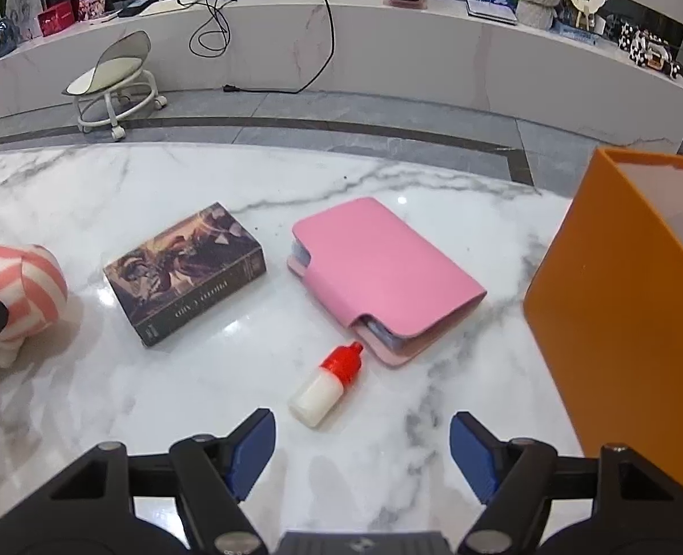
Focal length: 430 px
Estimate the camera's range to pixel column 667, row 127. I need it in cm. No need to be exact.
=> 106 cm
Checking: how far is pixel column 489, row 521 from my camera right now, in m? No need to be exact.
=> 0.06 m
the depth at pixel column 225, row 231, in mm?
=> 254 mm
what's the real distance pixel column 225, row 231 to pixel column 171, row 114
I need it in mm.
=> 1200 mm
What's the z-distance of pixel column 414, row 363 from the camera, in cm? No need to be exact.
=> 22 cm
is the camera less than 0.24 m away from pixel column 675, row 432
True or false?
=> true
